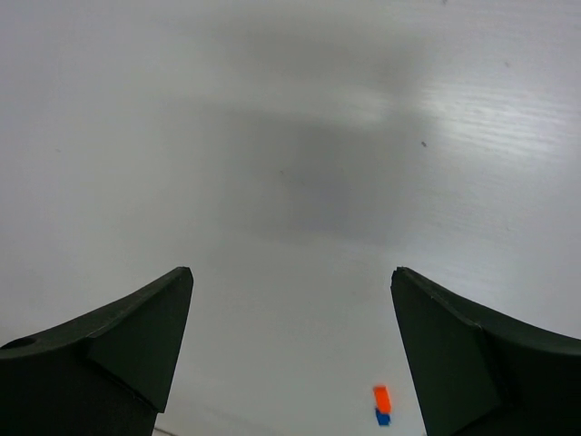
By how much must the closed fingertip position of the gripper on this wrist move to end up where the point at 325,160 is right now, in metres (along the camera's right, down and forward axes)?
(0.024, -0.069, 0.122)

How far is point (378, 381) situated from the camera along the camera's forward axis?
1.070 ft

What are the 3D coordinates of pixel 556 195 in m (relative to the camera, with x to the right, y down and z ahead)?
(0.176, -0.018, 0.239)

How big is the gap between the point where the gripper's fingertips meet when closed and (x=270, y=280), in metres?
0.174

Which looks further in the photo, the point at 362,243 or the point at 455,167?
the point at 362,243

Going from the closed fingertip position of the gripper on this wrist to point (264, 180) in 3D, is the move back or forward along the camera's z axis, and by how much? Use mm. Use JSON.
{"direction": "forward", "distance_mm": 139}

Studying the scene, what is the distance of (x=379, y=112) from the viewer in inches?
9.84

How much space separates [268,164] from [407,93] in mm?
114

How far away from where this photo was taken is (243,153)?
0.285 meters

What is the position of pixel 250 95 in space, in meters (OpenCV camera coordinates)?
(-0.035, -0.095, 0.268)

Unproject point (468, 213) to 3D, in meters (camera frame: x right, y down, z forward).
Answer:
(0.124, -0.006, 0.258)

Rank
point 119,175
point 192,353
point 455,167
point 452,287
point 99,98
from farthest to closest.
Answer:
point 192,353
point 119,175
point 99,98
point 452,287
point 455,167

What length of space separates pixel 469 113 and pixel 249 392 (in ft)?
1.082

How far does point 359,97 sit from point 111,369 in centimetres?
22.4

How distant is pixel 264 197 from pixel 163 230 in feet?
0.350

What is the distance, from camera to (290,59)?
0.253 metres

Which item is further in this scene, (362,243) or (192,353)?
(192,353)

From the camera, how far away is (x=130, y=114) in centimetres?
29.8

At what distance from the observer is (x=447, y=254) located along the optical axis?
0.891 feet

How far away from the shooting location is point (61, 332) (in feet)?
0.268

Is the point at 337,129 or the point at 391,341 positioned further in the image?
the point at 391,341

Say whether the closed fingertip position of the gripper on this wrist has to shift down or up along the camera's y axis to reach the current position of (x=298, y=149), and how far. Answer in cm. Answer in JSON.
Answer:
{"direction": "up", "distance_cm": 7.7}

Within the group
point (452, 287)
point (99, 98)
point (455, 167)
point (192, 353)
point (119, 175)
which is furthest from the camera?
point (192, 353)

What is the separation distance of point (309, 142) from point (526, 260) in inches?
7.14

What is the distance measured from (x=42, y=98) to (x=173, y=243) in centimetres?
17.3

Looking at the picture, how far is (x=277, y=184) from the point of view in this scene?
287mm

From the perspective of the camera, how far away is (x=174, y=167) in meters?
0.305
